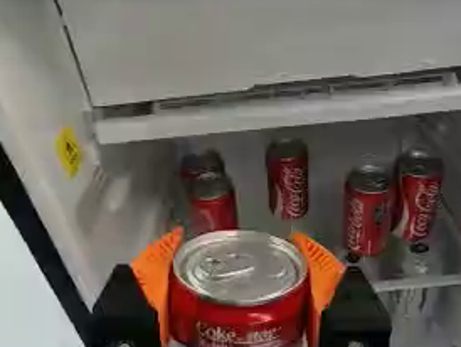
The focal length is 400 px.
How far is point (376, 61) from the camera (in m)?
0.300
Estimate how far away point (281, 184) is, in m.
0.571
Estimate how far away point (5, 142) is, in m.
0.245
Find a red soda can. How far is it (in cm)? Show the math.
Position in the image: (367, 191)
Opposite edges: (367, 165), (367, 255)
Span in pixels = 255 − 165 = 90 px
True span ≈ 11.5 cm
Depth = focal length × true span / span in pixels = 400 × 11.5 / 90 = 51.1 cm
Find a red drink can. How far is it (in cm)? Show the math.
Position in the image: (419, 169)
Opposite edges: (418, 240), (421, 149)
Span in pixels = √((421 − 418)² + (240 − 149)²) = 91 px
True span ≈ 11.5 cm
Depth = focal length × true span / span in pixels = 400 × 11.5 / 91 = 50.5 cm
